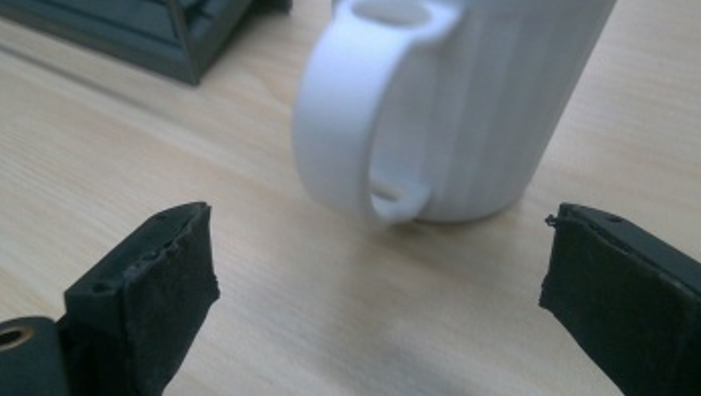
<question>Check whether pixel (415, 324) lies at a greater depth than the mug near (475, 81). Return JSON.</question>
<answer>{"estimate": true}</answer>
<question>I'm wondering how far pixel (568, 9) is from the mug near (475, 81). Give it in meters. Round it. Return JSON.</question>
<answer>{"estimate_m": 0.03}</answer>
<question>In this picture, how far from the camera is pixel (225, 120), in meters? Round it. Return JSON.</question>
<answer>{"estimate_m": 0.21}</answer>
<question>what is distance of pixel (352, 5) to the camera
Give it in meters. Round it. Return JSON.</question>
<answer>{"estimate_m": 0.11}</answer>
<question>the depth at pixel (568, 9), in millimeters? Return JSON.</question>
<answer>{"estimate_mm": 107}</answer>
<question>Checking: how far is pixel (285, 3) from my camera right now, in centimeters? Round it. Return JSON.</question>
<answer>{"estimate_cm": 28}</answer>
